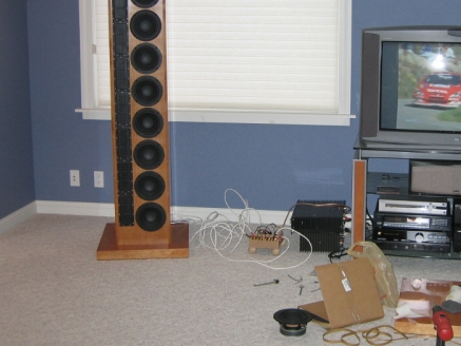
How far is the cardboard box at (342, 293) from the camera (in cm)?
280.9
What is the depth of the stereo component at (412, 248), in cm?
346.5
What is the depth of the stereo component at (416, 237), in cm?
347.9
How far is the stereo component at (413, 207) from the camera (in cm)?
346.1
